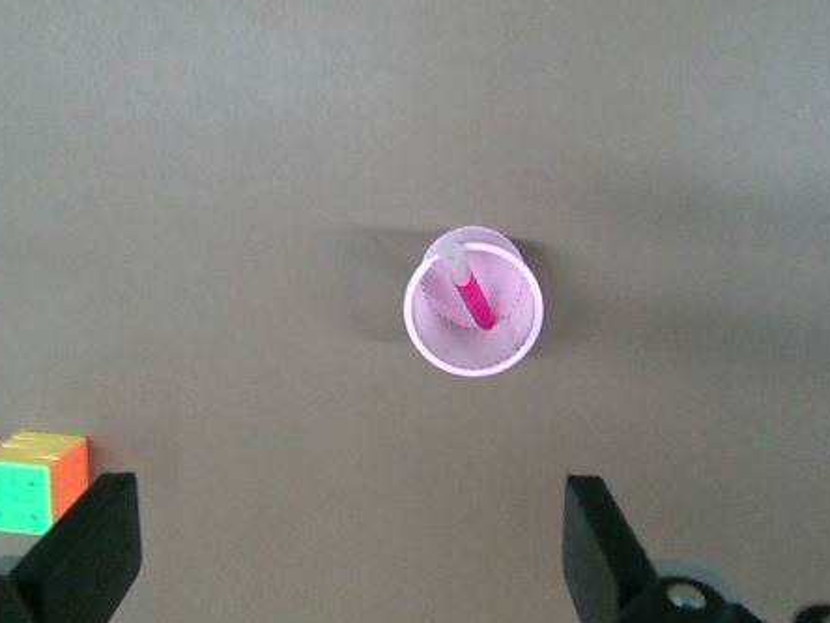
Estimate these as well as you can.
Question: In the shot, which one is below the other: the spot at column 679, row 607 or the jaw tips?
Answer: the spot at column 679, row 607

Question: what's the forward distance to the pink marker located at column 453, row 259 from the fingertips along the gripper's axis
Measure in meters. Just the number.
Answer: 0.301

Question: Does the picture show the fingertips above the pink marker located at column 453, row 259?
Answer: no

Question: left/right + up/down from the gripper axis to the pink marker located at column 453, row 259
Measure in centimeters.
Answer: right 4.5, then up 2.8

